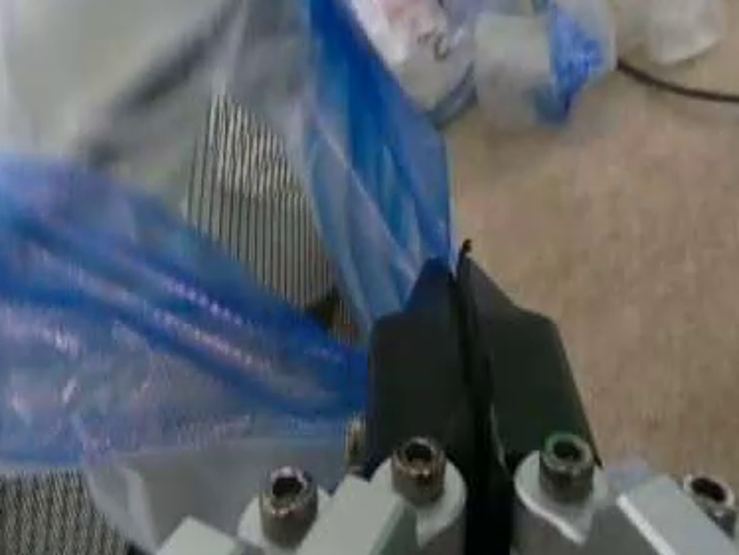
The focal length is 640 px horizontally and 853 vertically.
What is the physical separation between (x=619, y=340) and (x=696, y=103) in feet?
0.801

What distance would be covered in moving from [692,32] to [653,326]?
0.328m

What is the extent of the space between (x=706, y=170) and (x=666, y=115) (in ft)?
0.333

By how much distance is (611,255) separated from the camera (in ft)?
1.883

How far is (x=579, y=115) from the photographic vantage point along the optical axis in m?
0.757

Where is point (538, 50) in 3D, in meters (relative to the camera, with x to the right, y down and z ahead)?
(0.206, -0.206, 0.775)

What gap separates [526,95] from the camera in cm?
79.3

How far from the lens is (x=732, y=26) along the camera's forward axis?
673 mm

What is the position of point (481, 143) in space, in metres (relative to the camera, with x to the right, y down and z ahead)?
(0.152, -0.136, 0.864)

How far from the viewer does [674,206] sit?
1.840 feet

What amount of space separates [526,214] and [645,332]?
0.733ft

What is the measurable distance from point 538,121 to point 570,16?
0.114 metres

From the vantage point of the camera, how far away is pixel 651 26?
713 millimetres

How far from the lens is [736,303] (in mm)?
461

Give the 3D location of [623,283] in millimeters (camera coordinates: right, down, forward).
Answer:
(219, 4, 544)

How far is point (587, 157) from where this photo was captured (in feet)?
2.266

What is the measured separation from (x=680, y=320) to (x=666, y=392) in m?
0.054

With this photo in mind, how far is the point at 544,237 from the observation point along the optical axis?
25.64 inches
